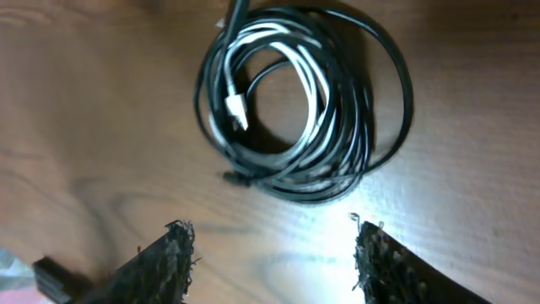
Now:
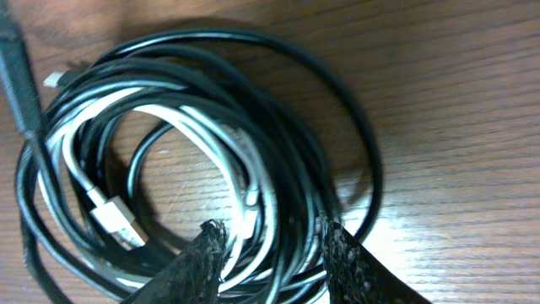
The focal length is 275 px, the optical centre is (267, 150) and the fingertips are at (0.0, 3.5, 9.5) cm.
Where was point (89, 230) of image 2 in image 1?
[219, 110]
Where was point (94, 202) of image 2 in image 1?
[229, 93]
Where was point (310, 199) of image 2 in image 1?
[355, 136]
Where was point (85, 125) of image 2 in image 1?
[241, 46]
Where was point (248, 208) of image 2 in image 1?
[317, 124]
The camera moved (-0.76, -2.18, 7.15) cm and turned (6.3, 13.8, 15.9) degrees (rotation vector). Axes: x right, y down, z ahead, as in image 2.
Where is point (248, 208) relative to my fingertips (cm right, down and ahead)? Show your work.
In image 1: (317, 124)
Lens distortion: small
With the camera's turn undone = (317, 124) rotated by (-6.3, -13.8, -15.9) degrees = (246, 151)
Disparity in y = 151 − 208 = -57 px
Pixels from centre = 151 − 150 = 1 px
Depth = (focal length × move down − pixels from centre × move ahead) ÷ disparity = (275 × (-2.18) − 1 × 7.15) ÷ (-57) = (-599.5 − 7.15) ÷ (-57) = -606.65 ÷ (-57) = 10.6 cm
Right of the camera = (x − centre x) × depth ÷ focal length = (248 − 267) × 10.6 ÷ 275 = -0.7 cm
Down from the camera = (y − centre y) × depth ÷ focal length = (208 − 150) × 10.6 ÷ 275 = 2.2 cm
From the fingertips = (right, down, depth) − fingertips = (-0.7, 2.2, 10.6) − (0.0, 3.5, 9.5) = (-0.7, -1.3, 1.1) cm
Would closing now pinch that exact spot? no
